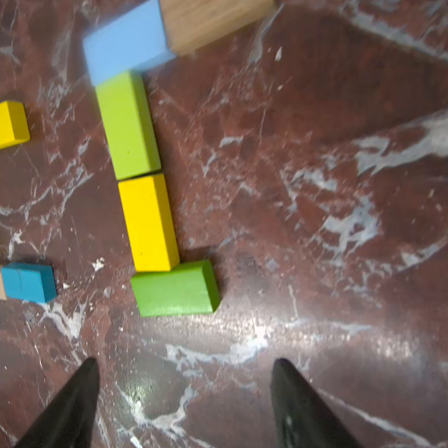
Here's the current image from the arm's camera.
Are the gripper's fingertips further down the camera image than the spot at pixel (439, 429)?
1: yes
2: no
2
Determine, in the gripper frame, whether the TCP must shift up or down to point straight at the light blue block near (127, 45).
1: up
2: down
1
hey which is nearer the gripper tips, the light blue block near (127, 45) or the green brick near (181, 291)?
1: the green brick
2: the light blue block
1
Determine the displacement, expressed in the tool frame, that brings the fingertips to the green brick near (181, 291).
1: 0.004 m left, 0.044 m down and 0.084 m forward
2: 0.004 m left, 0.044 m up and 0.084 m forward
1
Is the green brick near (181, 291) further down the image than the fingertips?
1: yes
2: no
2
